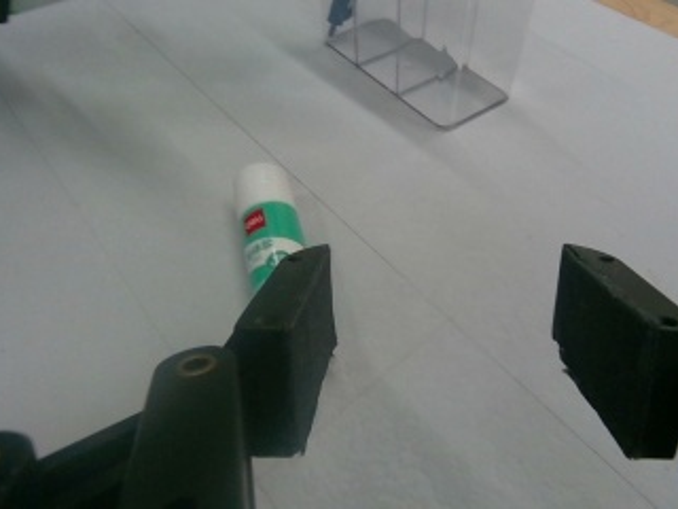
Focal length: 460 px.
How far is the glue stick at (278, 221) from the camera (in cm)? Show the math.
Physical size ≈ 2.1 cm
Opposite edges: (245, 229), (297, 218)
Apparent size = √((297 − 245)² + (229 − 218)²) = 53 px
Depth = focal length × physical size / apparent size = 460 × 2.1 / 53 = 18.2 cm
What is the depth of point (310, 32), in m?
0.326
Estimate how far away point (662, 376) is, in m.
0.070
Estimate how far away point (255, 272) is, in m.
0.176
